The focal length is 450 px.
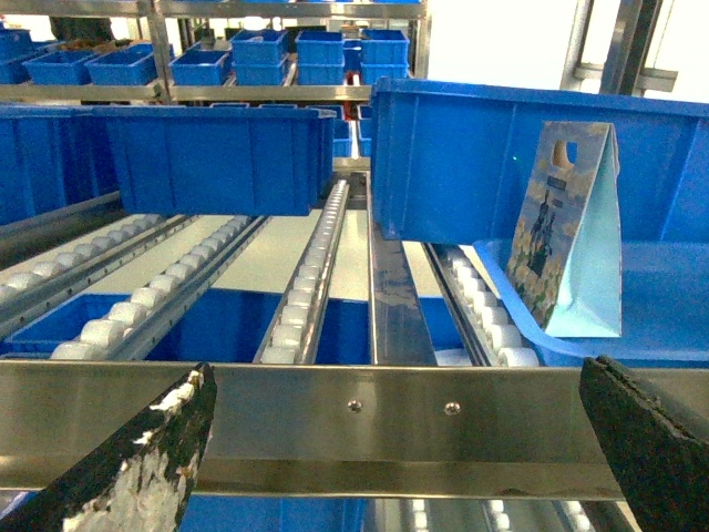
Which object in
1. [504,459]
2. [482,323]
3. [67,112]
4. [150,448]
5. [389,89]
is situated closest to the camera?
[150,448]

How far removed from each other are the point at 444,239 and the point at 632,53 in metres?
0.69

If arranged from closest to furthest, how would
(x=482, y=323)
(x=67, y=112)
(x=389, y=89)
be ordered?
(x=482, y=323) < (x=389, y=89) < (x=67, y=112)

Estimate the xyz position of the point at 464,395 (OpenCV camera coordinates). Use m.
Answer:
(0.057, 0.069, 0.256)

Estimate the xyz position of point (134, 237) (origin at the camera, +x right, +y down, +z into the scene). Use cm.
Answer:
(-34.3, -5.6, 66.1)

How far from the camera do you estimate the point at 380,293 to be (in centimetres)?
37.1

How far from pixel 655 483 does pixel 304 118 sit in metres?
0.68

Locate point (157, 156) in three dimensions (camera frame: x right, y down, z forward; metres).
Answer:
(-0.327, -0.188, 0.701)

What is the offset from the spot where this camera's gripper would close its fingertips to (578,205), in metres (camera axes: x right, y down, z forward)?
(0.135, -0.070, 0.198)

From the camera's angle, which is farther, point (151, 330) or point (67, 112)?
point (67, 112)

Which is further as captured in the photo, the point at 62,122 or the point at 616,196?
the point at 62,122

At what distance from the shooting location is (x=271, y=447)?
0.846 ft

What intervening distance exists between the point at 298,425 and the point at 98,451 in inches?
7.61

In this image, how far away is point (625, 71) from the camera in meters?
0.88

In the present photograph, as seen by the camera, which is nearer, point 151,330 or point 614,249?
point 614,249

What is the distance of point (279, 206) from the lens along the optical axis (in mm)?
737

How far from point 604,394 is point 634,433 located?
1.1 cm

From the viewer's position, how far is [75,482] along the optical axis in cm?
6.5

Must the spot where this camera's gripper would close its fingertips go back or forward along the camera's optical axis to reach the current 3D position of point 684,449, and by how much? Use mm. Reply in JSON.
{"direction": "back", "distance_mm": 27}

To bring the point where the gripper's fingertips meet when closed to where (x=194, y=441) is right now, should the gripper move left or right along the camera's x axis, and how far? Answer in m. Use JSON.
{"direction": "left", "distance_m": 0.042}

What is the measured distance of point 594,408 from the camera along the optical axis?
0.10 metres

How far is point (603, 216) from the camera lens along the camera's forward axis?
29.7cm

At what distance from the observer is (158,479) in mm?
76

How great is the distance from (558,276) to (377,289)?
14.2 cm

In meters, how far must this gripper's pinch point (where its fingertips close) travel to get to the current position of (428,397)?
0.17

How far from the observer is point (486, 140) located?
1.512ft

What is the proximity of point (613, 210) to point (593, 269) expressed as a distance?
0.144ft
